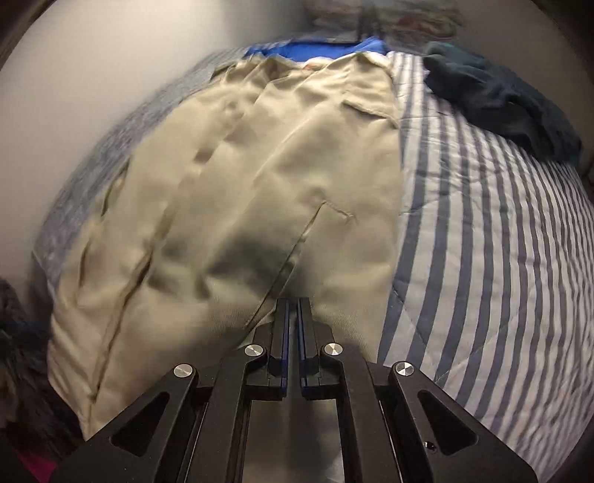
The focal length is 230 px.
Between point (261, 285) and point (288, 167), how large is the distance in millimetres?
92

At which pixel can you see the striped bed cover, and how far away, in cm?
(482, 230), 14.8 cm

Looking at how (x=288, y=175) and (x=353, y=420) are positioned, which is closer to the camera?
(x=353, y=420)

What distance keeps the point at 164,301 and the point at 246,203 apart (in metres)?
0.092

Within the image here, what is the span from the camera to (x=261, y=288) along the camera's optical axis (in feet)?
0.458

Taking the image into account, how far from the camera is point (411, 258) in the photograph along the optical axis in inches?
5.91

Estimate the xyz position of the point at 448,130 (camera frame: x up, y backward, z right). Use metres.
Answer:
(0.149, -0.213, 0.203)

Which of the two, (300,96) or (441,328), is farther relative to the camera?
(300,96)

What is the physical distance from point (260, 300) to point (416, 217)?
135mm

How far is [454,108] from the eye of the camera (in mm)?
227

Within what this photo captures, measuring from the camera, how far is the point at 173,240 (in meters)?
0.160

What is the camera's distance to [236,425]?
47mm

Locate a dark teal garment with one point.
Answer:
[501, 93]

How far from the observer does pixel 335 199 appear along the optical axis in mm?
164

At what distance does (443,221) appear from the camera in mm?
159

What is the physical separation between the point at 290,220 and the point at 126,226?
15.4cm

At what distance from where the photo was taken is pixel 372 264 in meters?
0.150

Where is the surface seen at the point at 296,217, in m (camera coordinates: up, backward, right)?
(0.020, -0.154, 0.004)

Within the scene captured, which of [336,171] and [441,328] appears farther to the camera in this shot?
[336,171]

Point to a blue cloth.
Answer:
[316,48]
